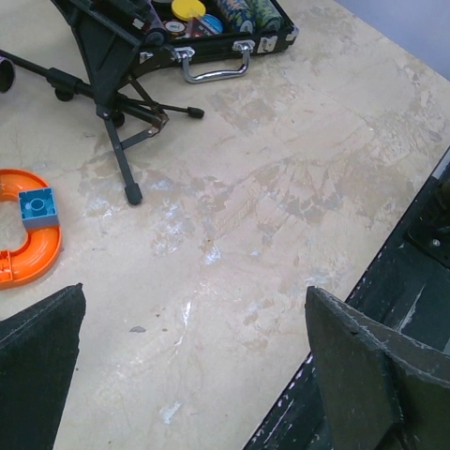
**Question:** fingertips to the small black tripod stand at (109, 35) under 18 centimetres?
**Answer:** nope

